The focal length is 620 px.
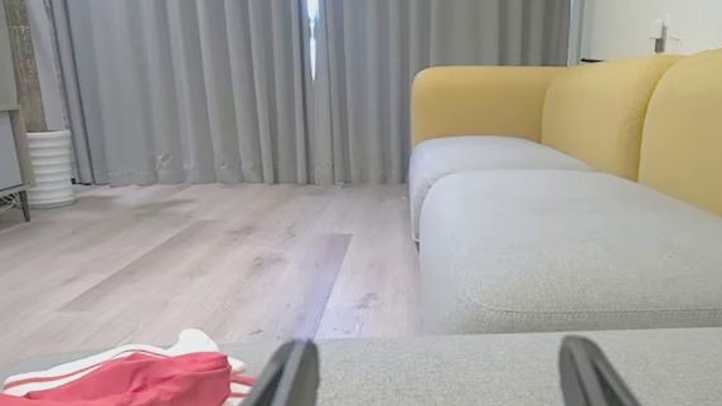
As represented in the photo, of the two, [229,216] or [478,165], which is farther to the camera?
[229,216]

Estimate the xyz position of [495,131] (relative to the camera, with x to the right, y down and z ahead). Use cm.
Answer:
(63.9, -33.4, 295.1)

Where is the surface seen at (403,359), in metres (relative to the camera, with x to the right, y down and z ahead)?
(0.032, 0.118, 0.456)

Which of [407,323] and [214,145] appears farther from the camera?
[214,145]

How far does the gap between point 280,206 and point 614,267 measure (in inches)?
99.78

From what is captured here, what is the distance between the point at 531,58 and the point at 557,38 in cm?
19.3

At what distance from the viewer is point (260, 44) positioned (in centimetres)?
386.1

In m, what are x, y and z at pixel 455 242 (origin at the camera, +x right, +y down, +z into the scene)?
(0.153, 0.063, 0.990)

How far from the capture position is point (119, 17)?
3.886 metres

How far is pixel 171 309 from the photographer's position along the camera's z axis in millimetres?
1731

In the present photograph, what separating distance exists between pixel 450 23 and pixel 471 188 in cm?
259.8

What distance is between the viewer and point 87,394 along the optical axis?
12.08 inches

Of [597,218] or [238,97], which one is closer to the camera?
[597,218]

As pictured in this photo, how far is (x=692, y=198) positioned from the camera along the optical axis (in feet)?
4.412

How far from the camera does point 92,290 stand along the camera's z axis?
1.912 metres

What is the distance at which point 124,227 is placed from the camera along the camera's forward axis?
275.3 centimetres

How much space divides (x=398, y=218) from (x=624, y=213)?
1.850 m

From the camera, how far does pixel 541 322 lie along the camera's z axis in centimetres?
67.7

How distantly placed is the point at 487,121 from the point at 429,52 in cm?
100.6

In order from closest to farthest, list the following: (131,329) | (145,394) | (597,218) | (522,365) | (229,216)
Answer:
(145,394) → (522,365) → (597,218) → (131,329) → (229,216)

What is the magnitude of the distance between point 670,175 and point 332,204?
6.496 feet

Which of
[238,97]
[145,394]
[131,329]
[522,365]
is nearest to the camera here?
[145,394]

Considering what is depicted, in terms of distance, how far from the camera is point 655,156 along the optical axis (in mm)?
1586
